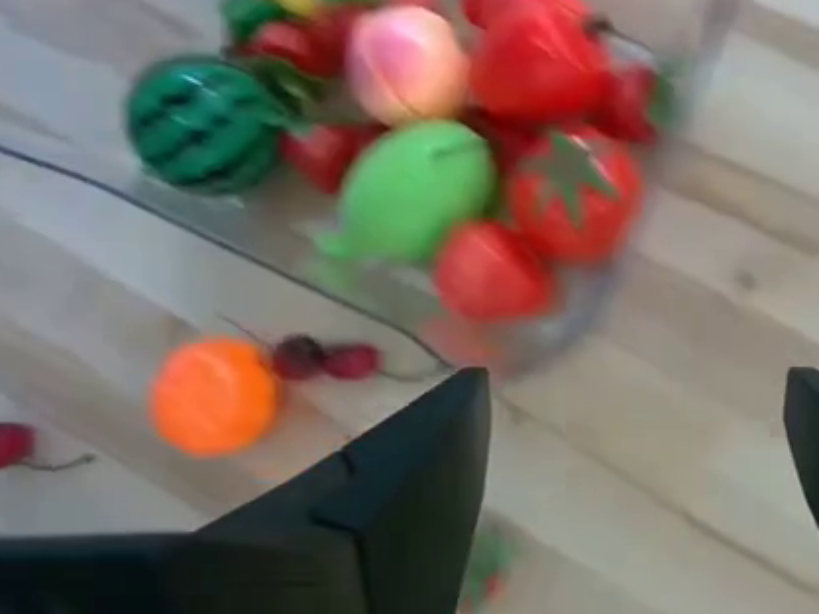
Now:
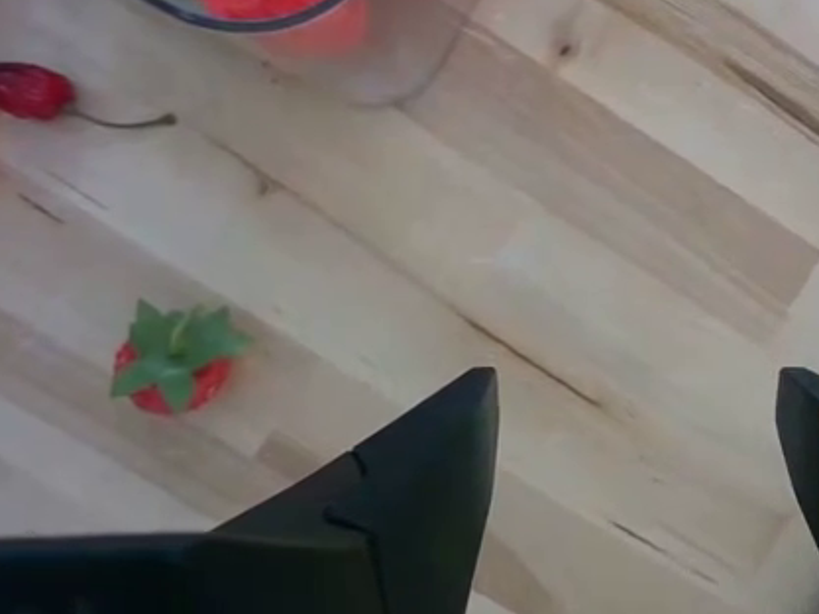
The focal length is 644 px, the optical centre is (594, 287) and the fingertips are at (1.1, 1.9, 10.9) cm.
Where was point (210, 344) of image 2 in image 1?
[489, 555]
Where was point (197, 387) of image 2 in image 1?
[484, 591]
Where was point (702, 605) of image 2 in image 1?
out of view
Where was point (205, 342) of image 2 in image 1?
[486, 554]
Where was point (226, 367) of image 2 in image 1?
[502, 572]
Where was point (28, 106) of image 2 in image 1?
[352, 374]
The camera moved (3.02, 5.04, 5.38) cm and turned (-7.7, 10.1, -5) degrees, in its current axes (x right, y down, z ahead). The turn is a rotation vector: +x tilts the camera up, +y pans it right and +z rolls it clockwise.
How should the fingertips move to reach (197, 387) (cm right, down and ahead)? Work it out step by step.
Same point in image 1: (484, 591)
Lens distortion: small
With the camera's turn undone = (484, 591) rotated by (7.7, -10.1, 5) degrees = (349, 487)
Disparity in x = 349 − 197 = 152 px
Pixels from centre = 349 − 594 = -245 px
Depth = (focal length × move right − pixels from centre × move ahead) ÷ disparity = (644 × 3.02 − (-245) × 5.38) ÷ 152 = (1944.88 − (-1318.1)) ÷ 152 = 3262.98 ÷ 152 = 21.5 cm
Right of the camera = (x − centre x) × depth ÷ focal length = (197 − 594) × 21.5 ÷ 644 = -13.3 cm
Down from the camera = (y − centre y) × depth ÷ focal length = (387 − 287) × 21.5 ÷ 644 = 3.3 cm
Offset = (right, down, depth) − fingertips = (-13.3, 3.3, 21.5) − (1.1, 1.9, 10.9) = (-14.4, 1.4, 10.6) cm
Would the fingertips close on that exact spot? no
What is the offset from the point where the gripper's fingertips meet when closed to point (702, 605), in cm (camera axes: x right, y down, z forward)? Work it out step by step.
Same point in image 1: out of view, so can't triangulate
Estimated depth ≈ 24.4 cm
Right of the camera ≈ 4.1 cm
Down from the camera ≈ 12.2 cm
Offset = (right, down, depth) − fingertips = (4.1, 12.2, 24.4) − (1.1, 1.9, 10.9) = (3.0, 10.3, 13.5) cm
Would the fingertips close on that exact spot? no
